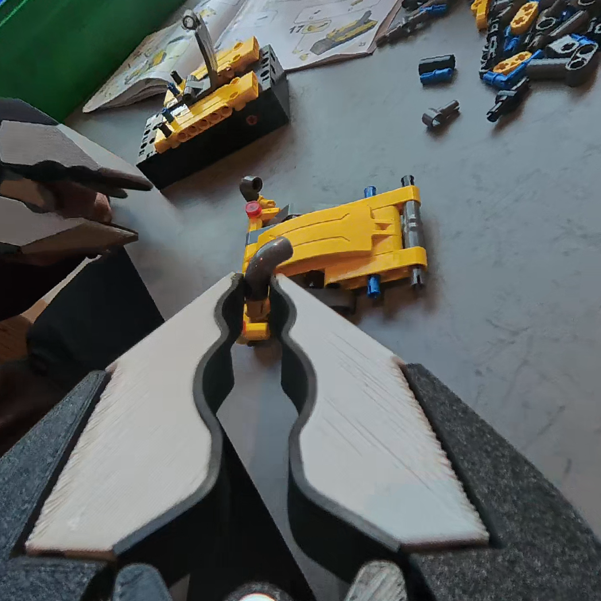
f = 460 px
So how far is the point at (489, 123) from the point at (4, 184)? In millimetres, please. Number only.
264
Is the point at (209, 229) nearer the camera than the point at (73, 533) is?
No.
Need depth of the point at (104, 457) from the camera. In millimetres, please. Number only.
72
